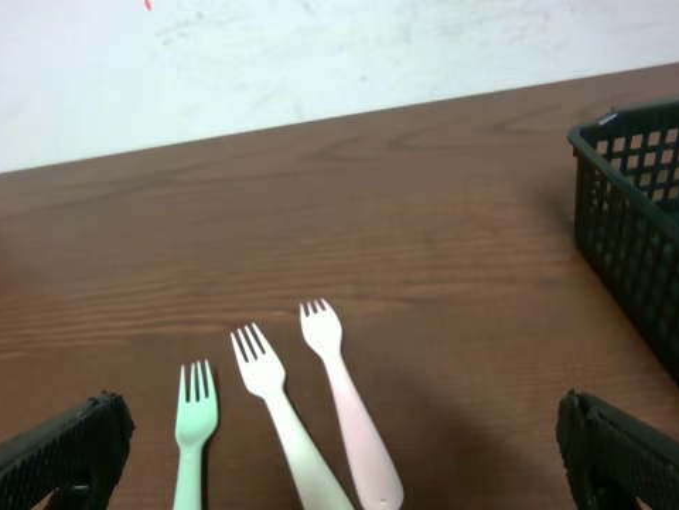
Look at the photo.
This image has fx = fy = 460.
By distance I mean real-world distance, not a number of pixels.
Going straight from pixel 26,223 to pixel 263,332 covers 0.360 metres.
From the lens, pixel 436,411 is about 0.259 metres away.
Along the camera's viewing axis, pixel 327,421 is 0.265 metres out.
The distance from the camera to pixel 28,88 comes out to 0.565 metres.
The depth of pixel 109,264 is 0.422 metres.
